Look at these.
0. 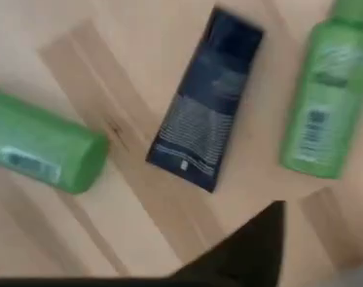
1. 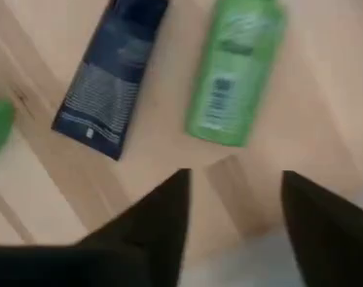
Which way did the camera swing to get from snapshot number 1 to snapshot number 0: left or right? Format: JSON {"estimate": "left"}
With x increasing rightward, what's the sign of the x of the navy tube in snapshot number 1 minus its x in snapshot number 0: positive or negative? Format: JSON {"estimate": "negative"}
